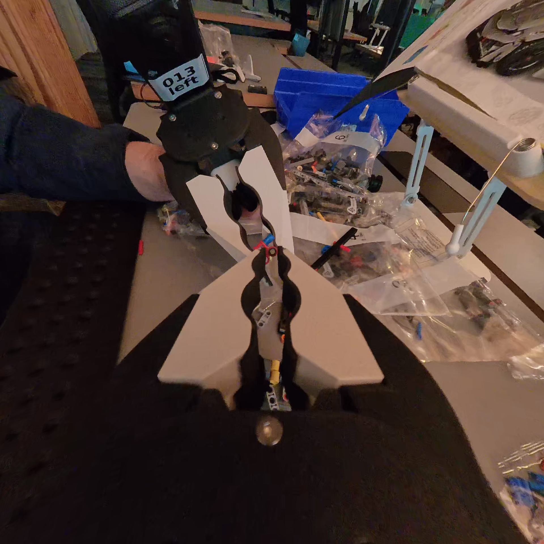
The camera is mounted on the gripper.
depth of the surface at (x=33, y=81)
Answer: ~47.8 centimetres
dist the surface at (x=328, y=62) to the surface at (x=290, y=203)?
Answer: ~497.6 centimetres
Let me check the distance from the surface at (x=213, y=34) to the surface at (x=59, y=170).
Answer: ~86.5 centimetres
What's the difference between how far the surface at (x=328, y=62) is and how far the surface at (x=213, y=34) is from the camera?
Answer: ~304.9 centimetres
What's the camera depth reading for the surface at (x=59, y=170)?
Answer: ~26.9 centimetres
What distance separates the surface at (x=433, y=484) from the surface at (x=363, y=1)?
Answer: ~748.6 centimetres
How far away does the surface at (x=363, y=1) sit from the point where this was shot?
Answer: ~467.8 centimetres
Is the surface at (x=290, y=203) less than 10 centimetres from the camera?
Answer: no
